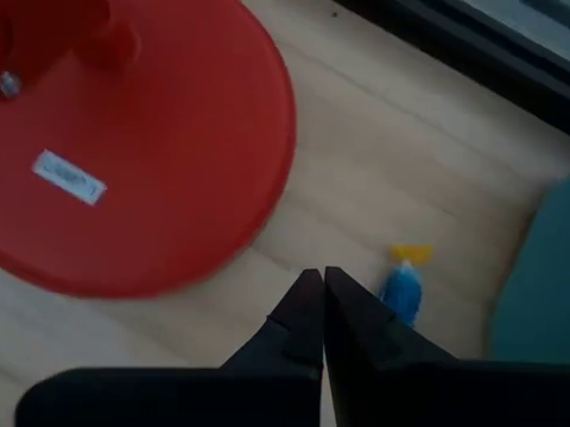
Estimate the distance that separates the surface at (311,179) and the surface at (68,237). (in centimetres) Round it.
Answer: 11 cm
Which of the surface at (494,39) and the surface at (524,316) is the camera farther from?
Answer: the surface at (494,39)
what is distance of the surface at (239,214) to the camera
(in centimetres) Round it.
Answer: 15 cm
distance from camera to the surface at (68,237), in centimetres? Round it.
Answer: 14 cm
Depth reading at the surface at (311,179), in centimetres? Round it.
Answer: 18 cm
What's the distance to the surface at (25,46) from the camera position, in centimetres? Round it.
Answer: 11 cm
What is the Euclidean distance between the surface at (494,39) and the surface at (524,316), in centimetres? Round it.
Answer: 13 cm
Work out how far the surface at (236,212) is from the camera's viewpoint. (in centimetres) Round it.
Answer: 15 cm
